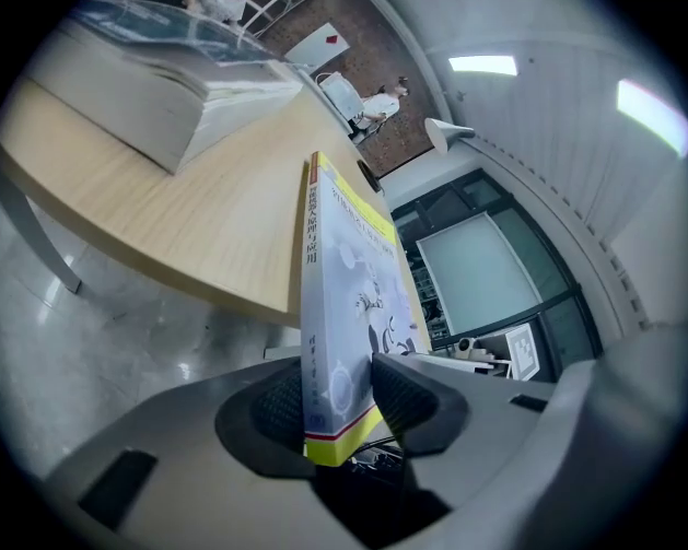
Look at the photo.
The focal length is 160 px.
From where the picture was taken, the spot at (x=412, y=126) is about 2.575 meters away.
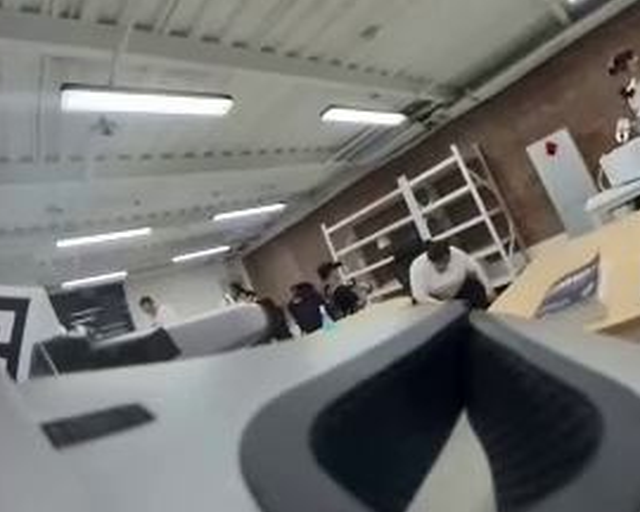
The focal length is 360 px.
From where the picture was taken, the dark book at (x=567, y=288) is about 0.710 meters away.
